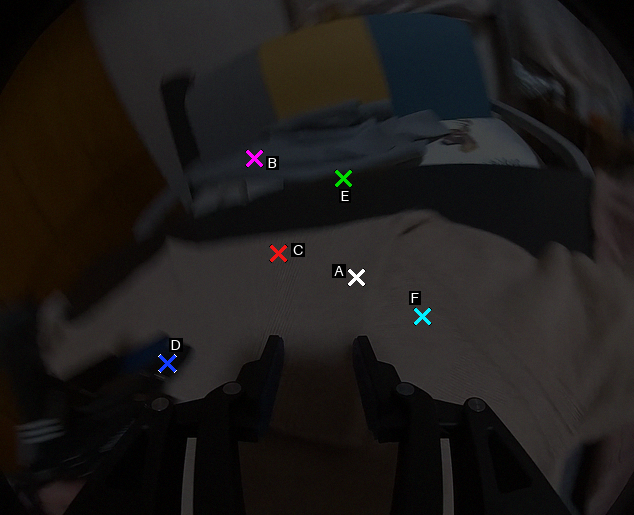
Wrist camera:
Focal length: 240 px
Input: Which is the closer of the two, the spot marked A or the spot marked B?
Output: The spot marked A
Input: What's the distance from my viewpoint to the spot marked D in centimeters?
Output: 15.6 cm
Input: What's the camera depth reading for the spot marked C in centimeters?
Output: 21.2 cm
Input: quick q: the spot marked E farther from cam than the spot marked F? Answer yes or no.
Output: Yes
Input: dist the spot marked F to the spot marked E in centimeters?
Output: 23.7 cm
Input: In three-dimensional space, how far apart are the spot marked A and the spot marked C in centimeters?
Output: 7.5 cm
